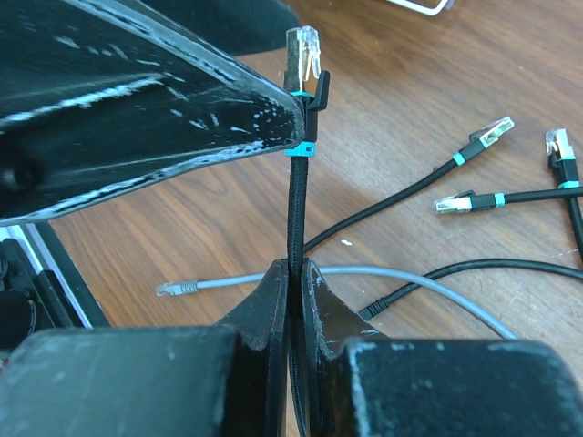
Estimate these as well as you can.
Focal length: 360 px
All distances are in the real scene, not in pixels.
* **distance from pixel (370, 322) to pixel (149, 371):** 25.8 cm
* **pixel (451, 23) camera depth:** 28.7 cm
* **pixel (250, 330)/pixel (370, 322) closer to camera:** pixel (250, 330)
